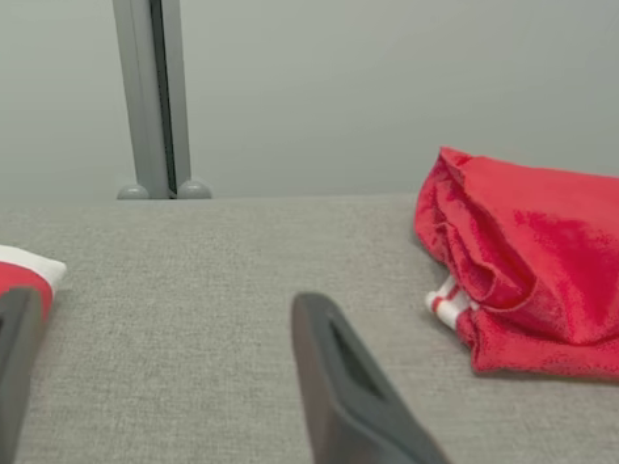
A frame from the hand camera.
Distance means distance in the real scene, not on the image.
distance between pixel (x=159, y=435) and pixel (x=446, y=163) - 24 centimeters.
camera-to-pixel (x=446, y=163) distance - 39 centimeters.
closer to camera (pixel (x=79, y=243) vs pixel (x=436, y=43)) - Pixel (x=79, y=243).
distance from camera to pixel (x=218, y=3) - 63 centimeters.
